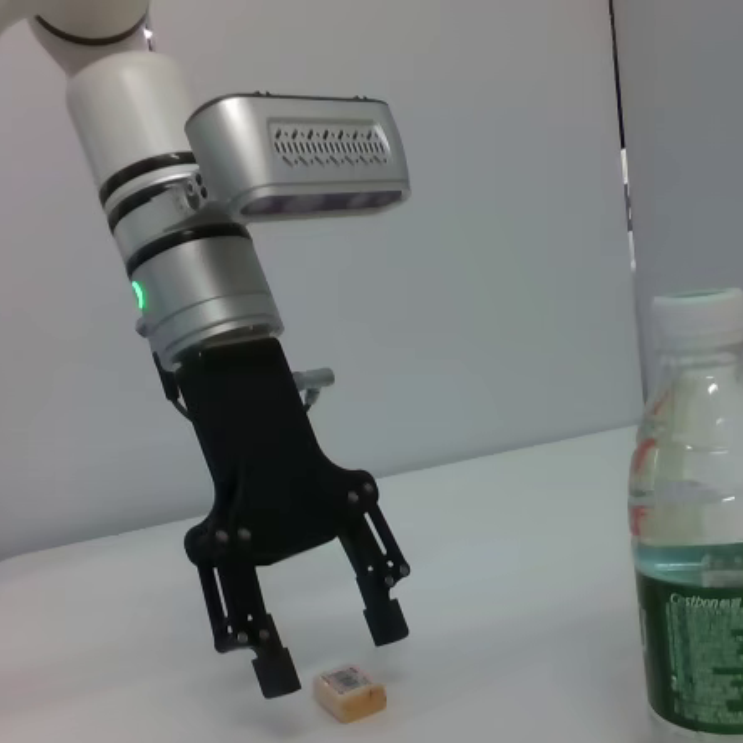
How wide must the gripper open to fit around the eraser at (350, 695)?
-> 3 cm
